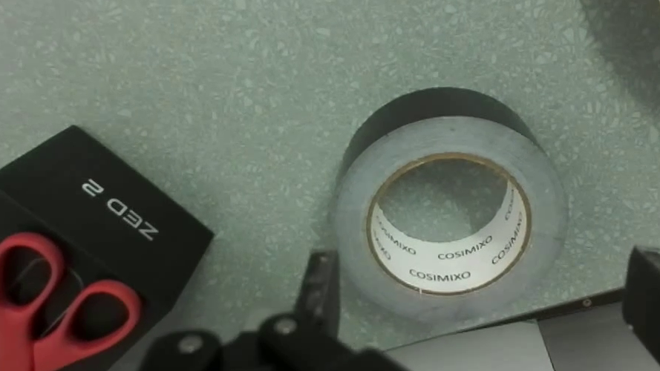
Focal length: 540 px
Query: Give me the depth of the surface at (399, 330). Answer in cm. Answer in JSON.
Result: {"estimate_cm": 36.1}
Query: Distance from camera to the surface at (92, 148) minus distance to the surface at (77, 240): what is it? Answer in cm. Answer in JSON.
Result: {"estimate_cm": 5.0}
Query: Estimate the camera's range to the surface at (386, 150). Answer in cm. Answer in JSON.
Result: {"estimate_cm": 25.3}
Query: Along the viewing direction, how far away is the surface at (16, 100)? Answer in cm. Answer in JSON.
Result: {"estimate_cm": 32.1}
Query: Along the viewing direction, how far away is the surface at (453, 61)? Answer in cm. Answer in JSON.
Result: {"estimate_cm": 28.2}
